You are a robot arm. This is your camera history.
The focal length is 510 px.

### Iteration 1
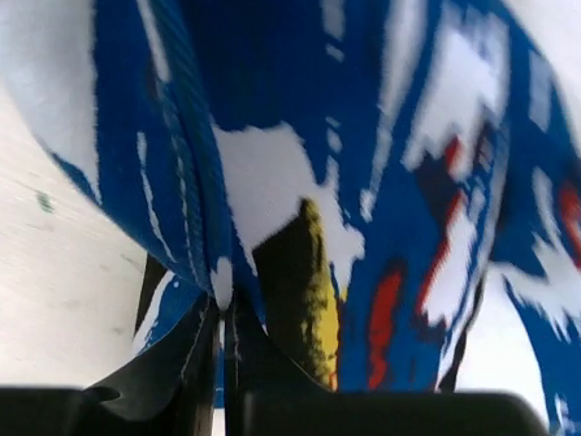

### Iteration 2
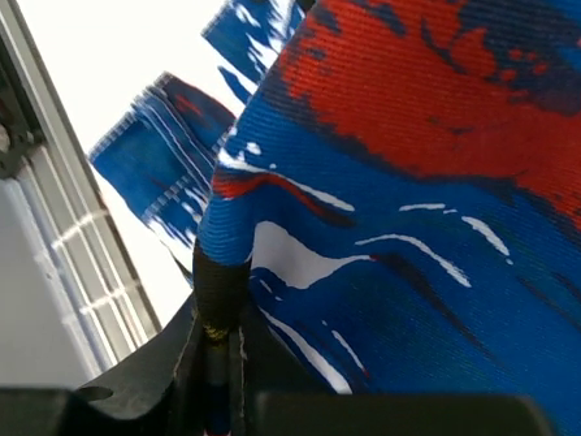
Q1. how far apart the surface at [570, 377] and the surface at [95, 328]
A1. It comes to 301 millimeters.

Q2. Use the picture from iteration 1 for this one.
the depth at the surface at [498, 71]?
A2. 139 millimeters, roughly.

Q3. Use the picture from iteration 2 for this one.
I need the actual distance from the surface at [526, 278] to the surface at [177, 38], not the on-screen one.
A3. Close to 184 millimeters.

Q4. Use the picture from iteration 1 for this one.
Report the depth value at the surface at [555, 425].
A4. 225 millimeters from the camera.

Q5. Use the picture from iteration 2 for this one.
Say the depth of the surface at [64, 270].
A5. It's 361 millimeters away.

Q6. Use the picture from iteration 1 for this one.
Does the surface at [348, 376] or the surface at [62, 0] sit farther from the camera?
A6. Probably the surface at [348, 376].

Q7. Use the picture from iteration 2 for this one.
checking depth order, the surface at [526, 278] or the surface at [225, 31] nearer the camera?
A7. The surface at [526, 278] is closer to the camera.

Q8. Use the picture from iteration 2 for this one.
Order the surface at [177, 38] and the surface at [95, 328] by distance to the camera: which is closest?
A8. The surface at [177, 38] is the nearer one.

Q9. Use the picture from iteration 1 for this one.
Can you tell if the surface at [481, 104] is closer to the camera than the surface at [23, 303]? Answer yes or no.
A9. yes

